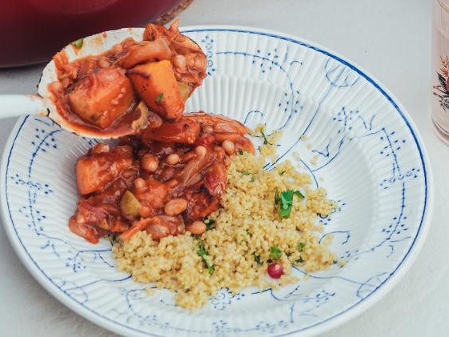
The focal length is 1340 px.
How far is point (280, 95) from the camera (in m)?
0.865
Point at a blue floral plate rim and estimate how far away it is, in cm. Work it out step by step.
Pixel: (298, 331)
Edges: (10, 242), (430, 171)
Span in the image = √((430 − 10)² + (242 − 171)²) = 426 px
Actual span ≈ 23.9 cm
Distance from the camera = focal length × actual span / span in the image = 1340 × 23.9 / 426 = 75.2 cm
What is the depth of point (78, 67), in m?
0.816
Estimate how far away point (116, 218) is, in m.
0.801
